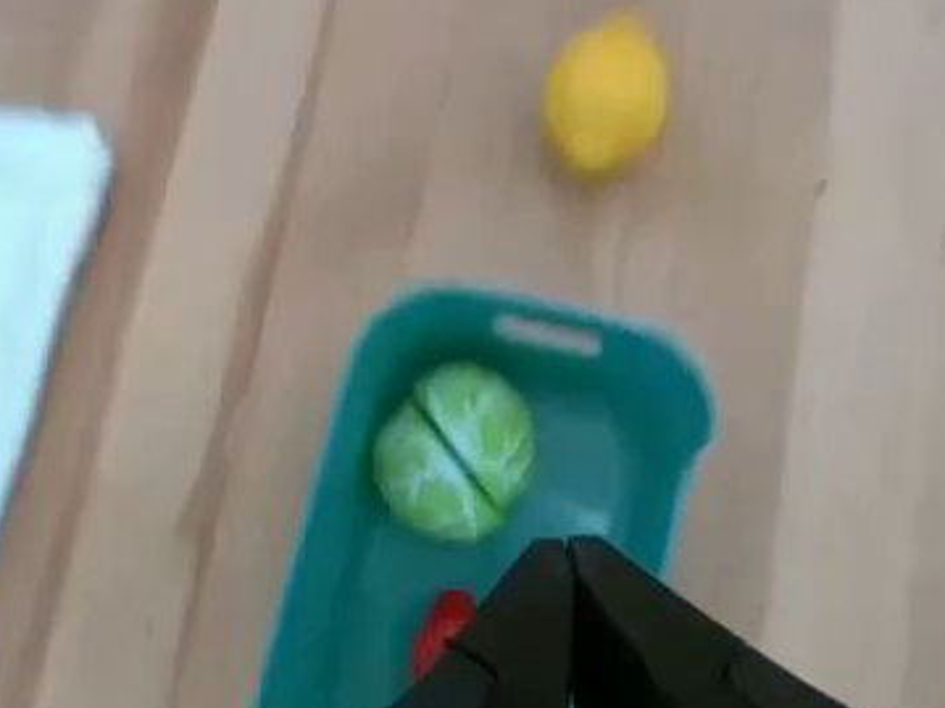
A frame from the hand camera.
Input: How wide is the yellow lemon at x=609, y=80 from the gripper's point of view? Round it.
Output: 4cm
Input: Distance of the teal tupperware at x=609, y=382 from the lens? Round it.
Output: 27cm
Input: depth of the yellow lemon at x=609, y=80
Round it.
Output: 28cm
